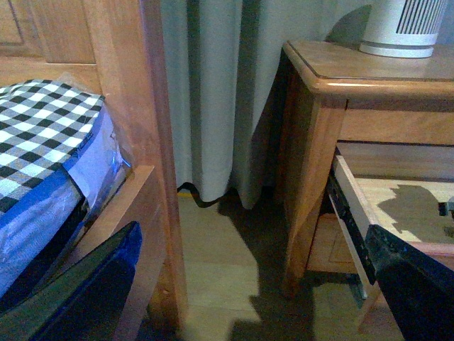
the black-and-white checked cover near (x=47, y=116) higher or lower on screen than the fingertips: Higher.
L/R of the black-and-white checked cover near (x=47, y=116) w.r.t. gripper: Left.
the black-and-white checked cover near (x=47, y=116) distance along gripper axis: 17cm.
